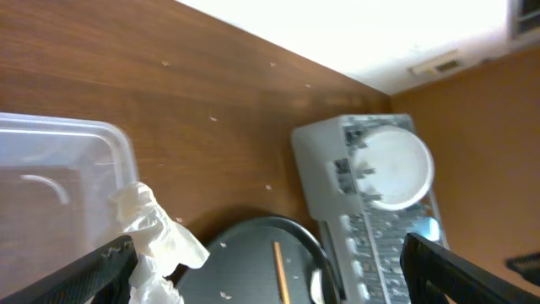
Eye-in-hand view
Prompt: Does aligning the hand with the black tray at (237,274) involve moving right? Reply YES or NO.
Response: NO

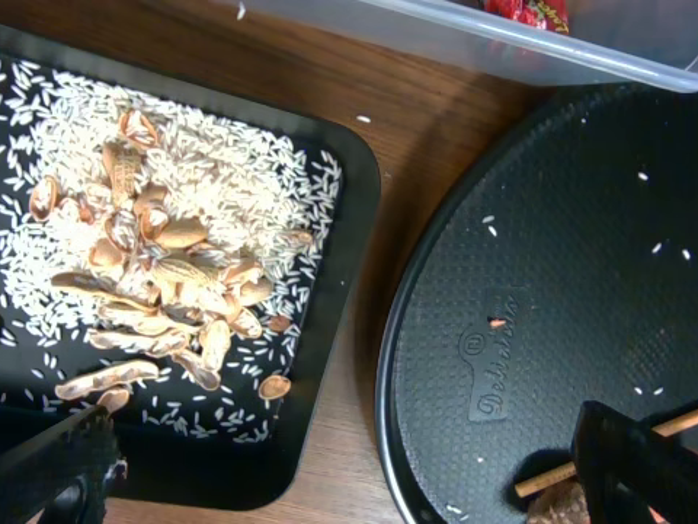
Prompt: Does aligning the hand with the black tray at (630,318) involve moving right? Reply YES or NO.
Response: YES

